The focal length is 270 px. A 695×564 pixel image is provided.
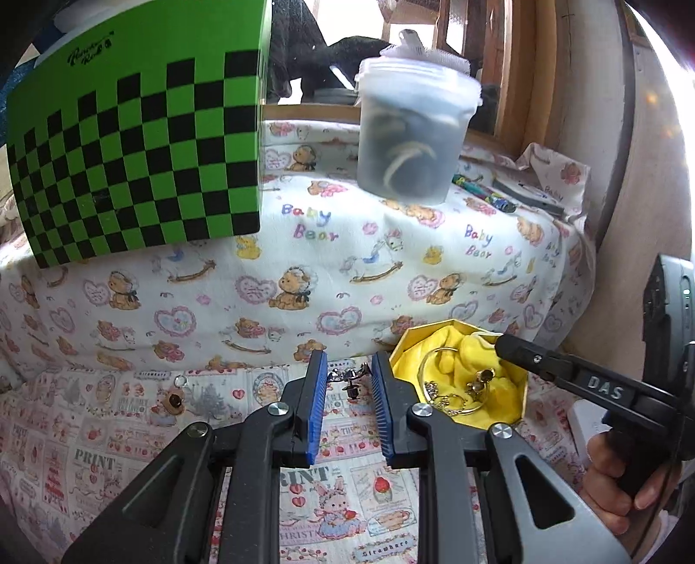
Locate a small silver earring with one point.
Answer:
(350, 382)

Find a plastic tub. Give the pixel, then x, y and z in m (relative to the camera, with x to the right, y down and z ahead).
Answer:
(413, 130), at (0.044, -0.104, 0.149)

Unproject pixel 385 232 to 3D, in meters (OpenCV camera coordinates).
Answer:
(0.026, -0.038, 0.174)

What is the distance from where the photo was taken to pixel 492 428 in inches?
2.48

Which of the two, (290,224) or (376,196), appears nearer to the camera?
(290,224)

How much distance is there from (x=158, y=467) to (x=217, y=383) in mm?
174

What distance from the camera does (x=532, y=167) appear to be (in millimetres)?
284

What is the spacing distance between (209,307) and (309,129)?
177 mm

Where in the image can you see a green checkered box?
[130, 152]

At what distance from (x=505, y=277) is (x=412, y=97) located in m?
0.182

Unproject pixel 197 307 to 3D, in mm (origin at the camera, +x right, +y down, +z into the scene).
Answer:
(-108, 13, 173)

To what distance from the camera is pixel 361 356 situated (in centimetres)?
24.6

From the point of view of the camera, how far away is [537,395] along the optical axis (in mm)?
216

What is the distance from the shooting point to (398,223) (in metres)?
0.170

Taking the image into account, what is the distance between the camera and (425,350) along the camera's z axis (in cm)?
22.3

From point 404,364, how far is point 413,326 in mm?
42

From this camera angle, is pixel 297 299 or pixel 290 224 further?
pixel 297 299

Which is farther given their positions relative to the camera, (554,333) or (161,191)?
(554,333)

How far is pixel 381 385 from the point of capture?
93mm

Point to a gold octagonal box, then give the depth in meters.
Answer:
(524, 406), 0.154 meters

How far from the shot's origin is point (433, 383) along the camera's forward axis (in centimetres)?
21.1
